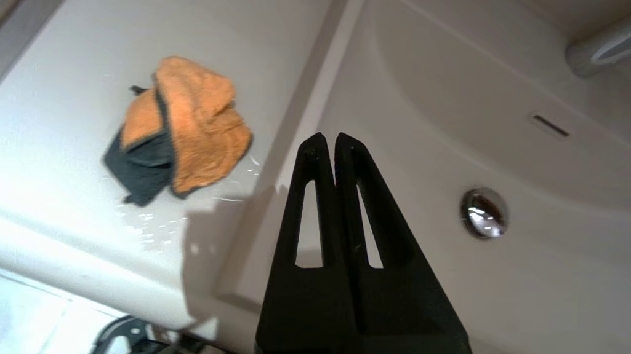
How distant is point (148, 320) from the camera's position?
0.305 metres

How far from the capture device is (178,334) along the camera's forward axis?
1.024 ft

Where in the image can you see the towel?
[190,123]

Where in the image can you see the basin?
[455,91]

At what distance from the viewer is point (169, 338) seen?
0.314 metres

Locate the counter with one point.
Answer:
(54, 62)

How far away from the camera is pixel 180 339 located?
0.314 m

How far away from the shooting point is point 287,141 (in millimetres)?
335

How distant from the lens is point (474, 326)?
45.8cm
